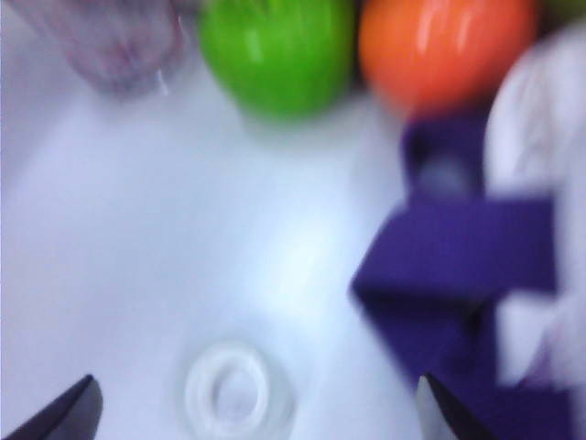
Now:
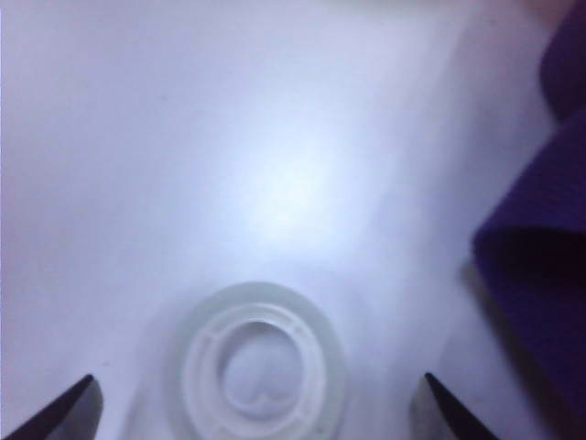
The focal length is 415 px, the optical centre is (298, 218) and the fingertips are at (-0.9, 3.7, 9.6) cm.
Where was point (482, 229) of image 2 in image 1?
[354, 281]
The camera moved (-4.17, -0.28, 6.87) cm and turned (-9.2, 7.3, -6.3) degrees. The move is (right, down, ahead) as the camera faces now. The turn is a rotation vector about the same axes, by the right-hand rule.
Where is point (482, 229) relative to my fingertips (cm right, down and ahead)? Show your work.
In image 1: (354, 281)
Lens distortion: small
Without the rotation = (354, 281) rotated by (9.2, -7.3, 6.3) degrees = (297, 216)
Disparity in x = 297 - 482 = -185 px
Pixels from centre = 297 - 298 = -1 px
Depth = (focal length * move right - pixels from centre * move ahead) / disparity = (415 * (-4.17) - (-1) * 6.87) / (-185) = (-1730.55 - (-6.87)) / (-185) = -1723.68 / (-185) = 9.3 cm
Right of the camera = (x - centre x) * depth / focal length = (482 - 298) * 9.3 / 415 = 4.1 cm
Down from the camera = (y - centre y) * depth / focal length = (229 - 218) * 9.3 / 415 = 0.2 cm
From the fingertips = (right, down, depth) - fingertips = (4.1, 0.2, 9.3) - (-0.9, 3.7, 9.6) = (5.0, -3.5, -0.3) cm
Between the fingers? no
